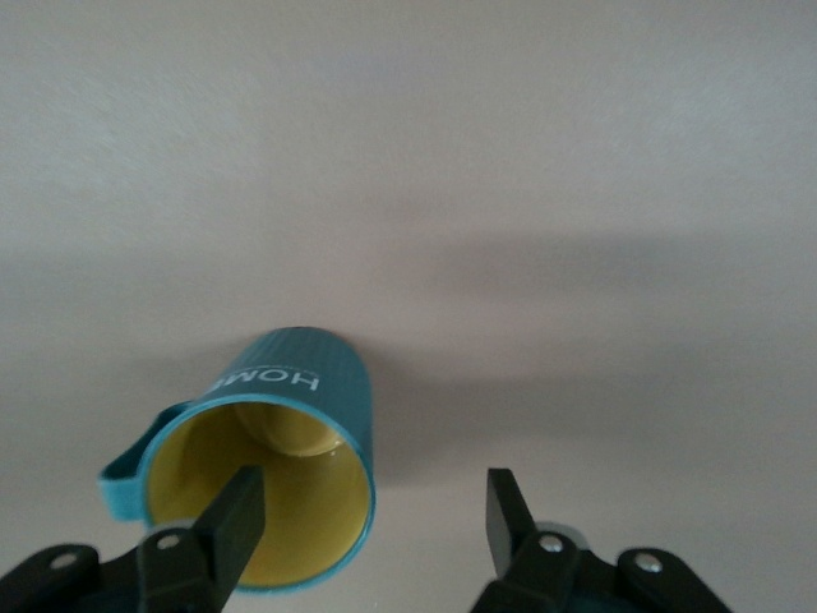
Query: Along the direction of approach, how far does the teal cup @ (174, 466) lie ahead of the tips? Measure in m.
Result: 0.034 m.
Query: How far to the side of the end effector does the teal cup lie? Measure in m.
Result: Left by 0.085 m.
